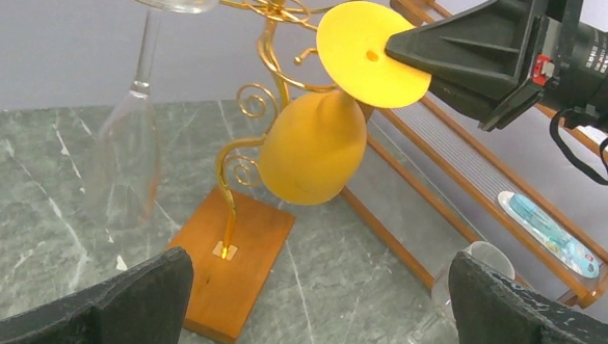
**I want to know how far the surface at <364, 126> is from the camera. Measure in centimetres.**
In camera coordinates, the surface at <364, 126> has a depth of 34.8 cm.

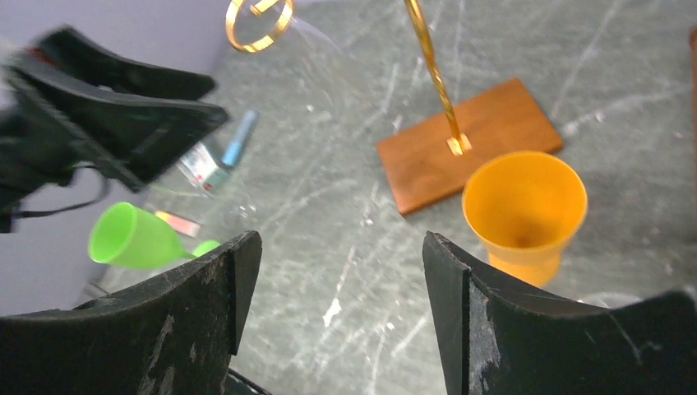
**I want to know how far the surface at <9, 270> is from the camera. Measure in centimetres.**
In camera coordinates, the surface at <9, 270> has a depth of 59.3 cm.

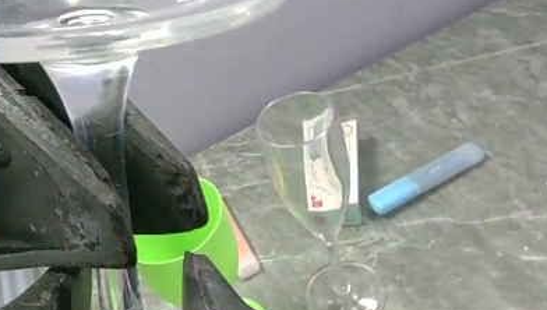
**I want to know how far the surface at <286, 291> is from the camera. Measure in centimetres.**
In camera coordinates, the surface at <286, 291> has a depth of 56.2 cm.

